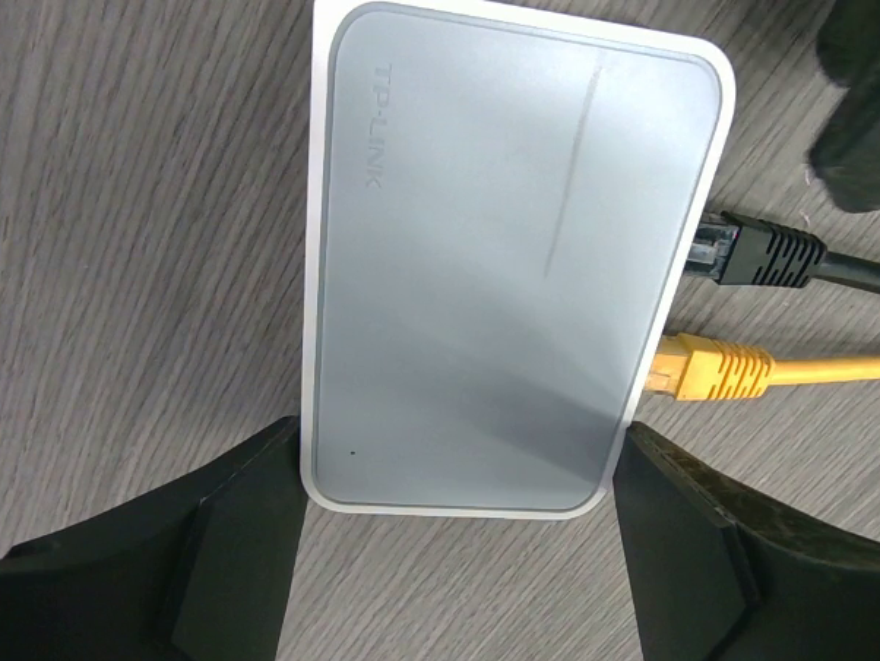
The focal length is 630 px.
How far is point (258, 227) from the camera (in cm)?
12.8
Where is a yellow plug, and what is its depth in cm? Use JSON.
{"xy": [714, 370], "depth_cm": 14.0}
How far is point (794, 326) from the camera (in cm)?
15.7
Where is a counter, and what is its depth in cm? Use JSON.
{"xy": [70, 220], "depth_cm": 12.3}
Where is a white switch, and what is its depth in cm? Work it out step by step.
Location: (494, 263)
Edges: (306, 253), (683, 265)
Size in the image = √((683 − 306)² + (265 − 253)²) = 377 px
Physical size ≈ 6.9 cm
Depth = focal length × physical size / size in the image = 630 × 6.9 / 377 = 11.5 cm
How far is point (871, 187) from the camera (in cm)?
9.4
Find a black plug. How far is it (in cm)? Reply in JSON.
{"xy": [756, 253], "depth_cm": 12.9}
